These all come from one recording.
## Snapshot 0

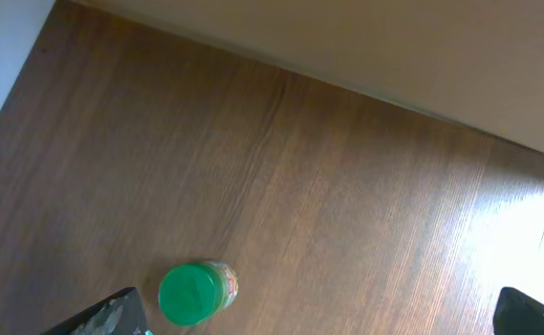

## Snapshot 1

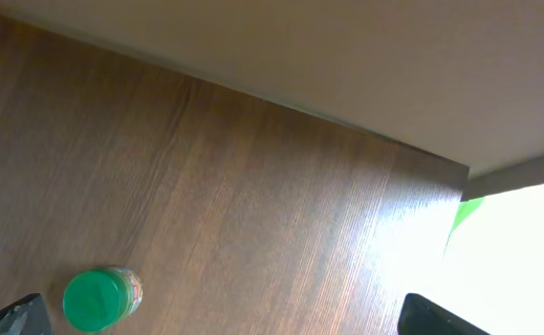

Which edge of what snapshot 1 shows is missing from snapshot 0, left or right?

right

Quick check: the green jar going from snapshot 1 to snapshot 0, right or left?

right

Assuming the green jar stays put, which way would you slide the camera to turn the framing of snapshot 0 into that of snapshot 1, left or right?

right

